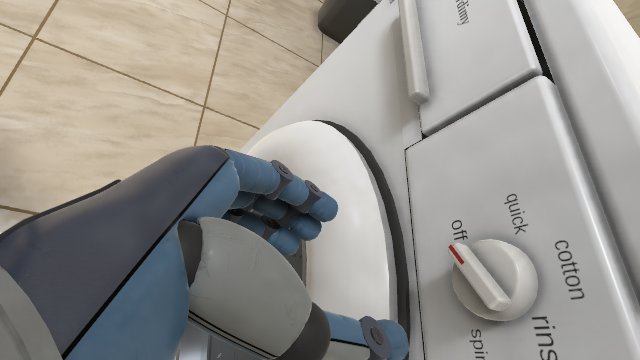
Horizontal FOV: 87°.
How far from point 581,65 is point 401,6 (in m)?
0.16

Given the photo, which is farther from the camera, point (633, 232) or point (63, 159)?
point (63, 159)

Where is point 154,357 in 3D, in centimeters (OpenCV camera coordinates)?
(-3.0, 3.2, 6.1)

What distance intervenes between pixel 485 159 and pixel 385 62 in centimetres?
16.4

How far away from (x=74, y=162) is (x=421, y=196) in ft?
2.62

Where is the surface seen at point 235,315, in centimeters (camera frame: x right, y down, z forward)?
(-1.9, 3.1, 7.7)

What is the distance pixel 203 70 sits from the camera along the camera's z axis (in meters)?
1.04

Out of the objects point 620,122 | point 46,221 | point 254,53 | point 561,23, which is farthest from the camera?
point 254,53

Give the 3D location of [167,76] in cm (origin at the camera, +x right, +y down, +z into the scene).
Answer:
(-43.0, -29.2, 96.1)

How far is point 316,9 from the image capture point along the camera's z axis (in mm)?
1518

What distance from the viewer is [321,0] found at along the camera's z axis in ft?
5.14

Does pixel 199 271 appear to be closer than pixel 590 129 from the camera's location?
Yes

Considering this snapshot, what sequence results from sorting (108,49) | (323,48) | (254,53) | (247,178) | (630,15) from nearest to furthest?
1. (247,178)
2. (630,15)
3. (108,49)
4. (254,53)
5. (323,48)

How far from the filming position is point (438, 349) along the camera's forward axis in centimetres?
19.5

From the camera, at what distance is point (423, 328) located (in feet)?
0.68

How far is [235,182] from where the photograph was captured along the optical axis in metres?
0.11

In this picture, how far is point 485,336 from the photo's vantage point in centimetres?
17.5

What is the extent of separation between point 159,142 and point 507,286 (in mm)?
887

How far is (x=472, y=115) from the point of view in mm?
223

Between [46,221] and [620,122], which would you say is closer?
[46,221]

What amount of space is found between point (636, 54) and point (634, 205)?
0.18 meters

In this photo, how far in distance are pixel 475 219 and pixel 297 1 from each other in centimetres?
149.4

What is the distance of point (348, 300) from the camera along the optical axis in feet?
0.73
